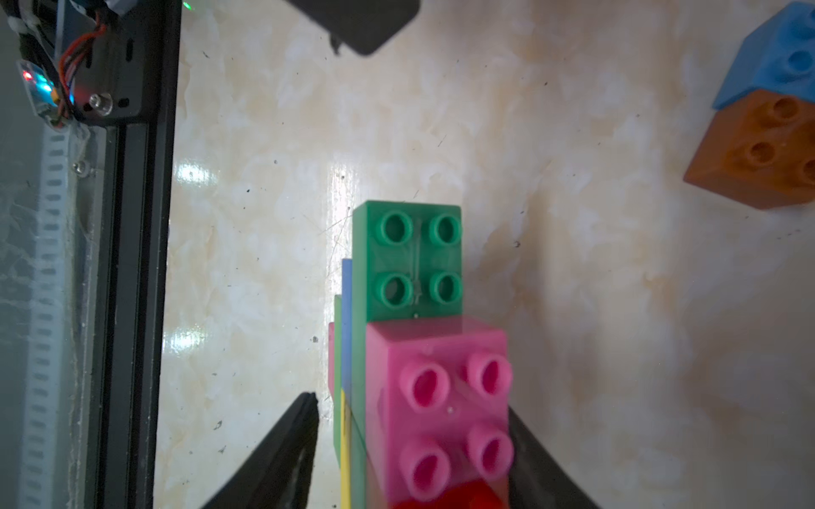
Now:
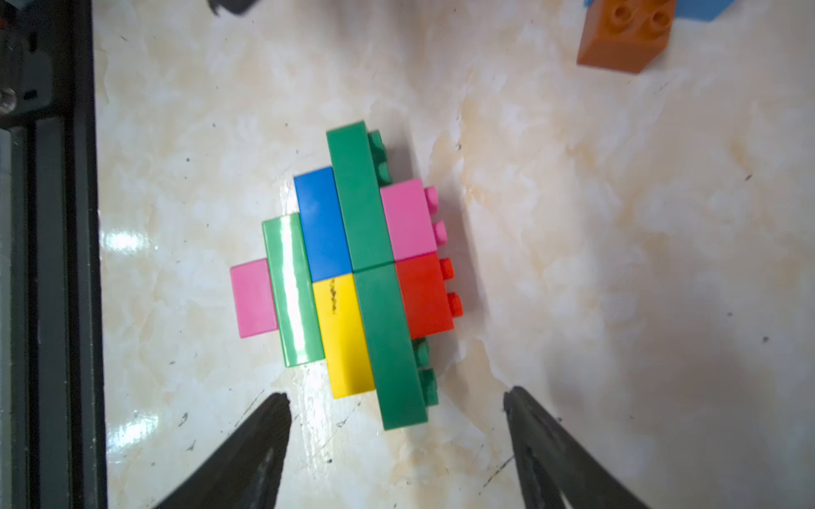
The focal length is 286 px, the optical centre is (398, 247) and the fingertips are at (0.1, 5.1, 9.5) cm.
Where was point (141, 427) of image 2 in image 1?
[184, 419]
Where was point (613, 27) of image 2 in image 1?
[745, 164]
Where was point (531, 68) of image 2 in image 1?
[623, 173]
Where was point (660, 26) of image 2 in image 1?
[808, 179]
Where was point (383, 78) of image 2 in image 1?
[449, 148]
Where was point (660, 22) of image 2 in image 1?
[809, 174]
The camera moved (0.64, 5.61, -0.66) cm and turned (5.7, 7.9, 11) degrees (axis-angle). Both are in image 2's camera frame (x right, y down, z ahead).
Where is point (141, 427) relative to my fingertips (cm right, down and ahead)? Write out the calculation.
Match in image 1: (184, 419)
Lens distortion: small
Corrected for the turn = (184, 419) rotated by (-5.7, -7.9, -11) degrees = (143, 537)
Disparity in y = 537 − 427 = 110 px
Pixels from centre = 537 − 247 = 290 px
Depth = (focal length × move down − pixels from centre × move ahead) ÷ disparity = (286 × 5.61 − 290 × (-0.66)) ÷ 110 = (1604.46 − (-191.4)) ÷ 110 = 1795.86 ÷ 110 = 16.3 cm
Right of the camera ≈ -14.7 cm
Down from the camera ≈ 9.6 cm
From the fingertips = (right, down, depth) − fingertips = (-14.7, 9.6, 16.3) − (0.1, 5.1, 9.5) = (-14.8, 4.5, 6.8) cm
If I closed now, would that point be between the fingertips? no
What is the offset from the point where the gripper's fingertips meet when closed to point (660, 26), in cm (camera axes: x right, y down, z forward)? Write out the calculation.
Match in image 1: (808, 179)
Lens distortion: small, but non-square pixels can throw off triangulation
Estimated depth ≈ 13.1 cm
Right of the camera ≈ 12.0 cm
Down from the camera ≈ -9.5 cm
From the fingertips = (right, down, depth) − fingertips = (12.0, -9.5, 13.1) − (0.1, 5.1, 9.5) = (11.9, -14.6, 3.6) cm
If I closed now, would that point be between the fingertips? no
